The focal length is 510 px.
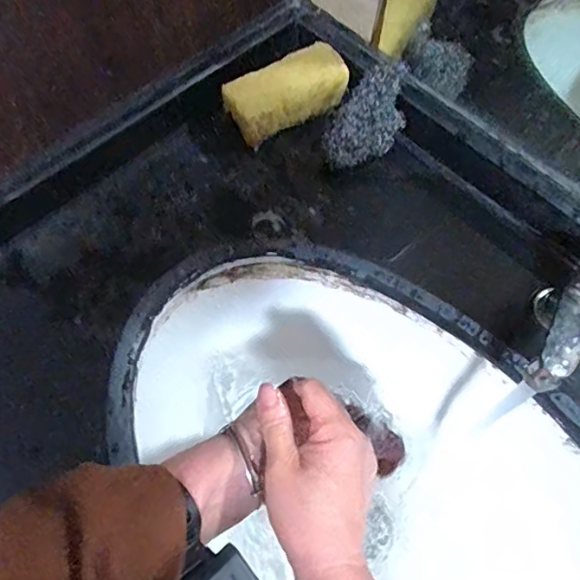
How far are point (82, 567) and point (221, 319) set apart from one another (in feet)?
0.967

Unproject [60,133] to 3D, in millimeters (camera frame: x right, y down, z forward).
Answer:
(-197, -134, 438)

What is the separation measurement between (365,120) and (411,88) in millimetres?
50

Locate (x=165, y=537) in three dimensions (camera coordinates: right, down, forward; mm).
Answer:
(-72, 142, 295)

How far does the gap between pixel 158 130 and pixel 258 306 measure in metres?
0.198

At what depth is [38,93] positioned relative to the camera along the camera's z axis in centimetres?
40.0

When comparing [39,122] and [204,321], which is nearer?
[39,122]

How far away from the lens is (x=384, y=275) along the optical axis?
0.462 m

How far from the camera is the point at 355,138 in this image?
48.0cm

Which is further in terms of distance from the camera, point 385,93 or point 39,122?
point 385,93

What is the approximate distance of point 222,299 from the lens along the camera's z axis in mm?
511

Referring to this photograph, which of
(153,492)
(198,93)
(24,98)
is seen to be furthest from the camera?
(198,93)

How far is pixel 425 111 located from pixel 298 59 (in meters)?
0.133

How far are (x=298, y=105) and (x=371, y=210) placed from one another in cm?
12.6

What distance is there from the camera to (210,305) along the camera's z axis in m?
0.509

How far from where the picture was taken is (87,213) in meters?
0.477

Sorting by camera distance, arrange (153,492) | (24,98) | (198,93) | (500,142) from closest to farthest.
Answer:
1. (153,492)
2. (24,98)
3. (500,142)
4. (198,93)

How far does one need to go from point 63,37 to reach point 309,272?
27.3cm

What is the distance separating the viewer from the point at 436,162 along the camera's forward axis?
1.555 ft

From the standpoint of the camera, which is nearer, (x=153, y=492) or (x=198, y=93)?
(x=153, y=492)

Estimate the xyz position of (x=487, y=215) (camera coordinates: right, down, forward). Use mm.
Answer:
(179, -68, 463)

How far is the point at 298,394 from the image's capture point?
33.2 centimetres

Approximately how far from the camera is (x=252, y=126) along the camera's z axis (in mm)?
483
